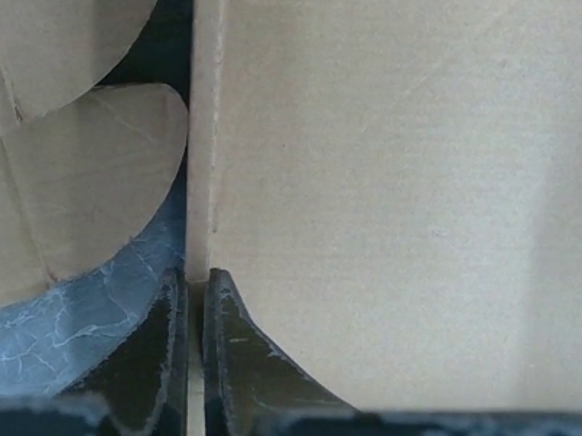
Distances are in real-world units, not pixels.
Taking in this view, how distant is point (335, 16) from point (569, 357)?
0.505ft

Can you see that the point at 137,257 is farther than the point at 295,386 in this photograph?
Yes

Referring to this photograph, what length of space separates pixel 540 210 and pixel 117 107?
0.146 m

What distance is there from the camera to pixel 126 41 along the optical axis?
0.504 ft

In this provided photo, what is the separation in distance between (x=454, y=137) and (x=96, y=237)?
11.7cm

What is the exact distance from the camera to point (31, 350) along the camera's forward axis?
0.188m

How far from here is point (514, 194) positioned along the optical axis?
0.722ft

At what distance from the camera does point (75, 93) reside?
155mm

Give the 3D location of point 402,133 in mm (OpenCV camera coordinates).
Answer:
(34, -27, 203)

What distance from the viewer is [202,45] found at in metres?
0.125

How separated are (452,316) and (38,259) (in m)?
0.143

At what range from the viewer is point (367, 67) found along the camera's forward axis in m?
0.193

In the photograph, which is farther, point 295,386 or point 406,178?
point 406,178

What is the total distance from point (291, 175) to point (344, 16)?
0.164 feet

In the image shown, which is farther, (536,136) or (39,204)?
(536,136)

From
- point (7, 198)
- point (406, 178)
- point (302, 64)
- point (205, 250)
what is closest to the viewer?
point (205, 250)

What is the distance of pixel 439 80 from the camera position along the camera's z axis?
20.0 cm

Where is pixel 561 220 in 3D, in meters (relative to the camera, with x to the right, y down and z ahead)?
(0.091, 0.001, 0.227)

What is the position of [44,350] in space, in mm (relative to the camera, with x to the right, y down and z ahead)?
(-78, 42, 189)

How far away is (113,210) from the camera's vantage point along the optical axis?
17.8 centimetres

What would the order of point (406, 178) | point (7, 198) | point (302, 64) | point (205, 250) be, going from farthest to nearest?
1. point (406, 178)
2. point (302, 64)
3. point (7, 198)
4. point (205, 250)

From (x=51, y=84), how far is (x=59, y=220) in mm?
41

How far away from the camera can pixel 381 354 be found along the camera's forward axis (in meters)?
0.229
